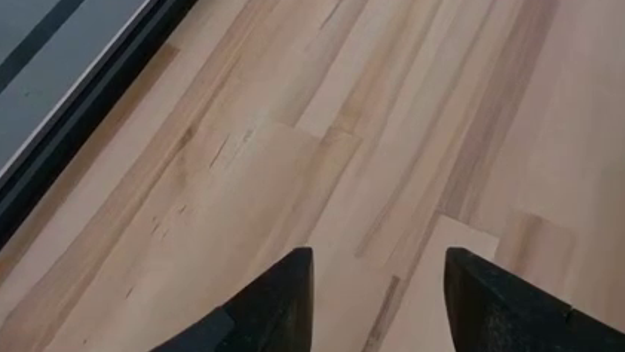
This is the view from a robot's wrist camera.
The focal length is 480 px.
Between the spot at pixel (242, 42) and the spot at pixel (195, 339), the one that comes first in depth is the spot at pixel (195, 339).
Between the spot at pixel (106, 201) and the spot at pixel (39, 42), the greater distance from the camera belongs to the spot at pixel (39, 42).
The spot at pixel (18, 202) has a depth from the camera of 33.3 cm.
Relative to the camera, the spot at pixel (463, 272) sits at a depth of 9.1 cm.
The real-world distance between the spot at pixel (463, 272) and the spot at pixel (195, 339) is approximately 5.2 cm.
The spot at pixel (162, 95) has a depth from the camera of 37.5 cm.
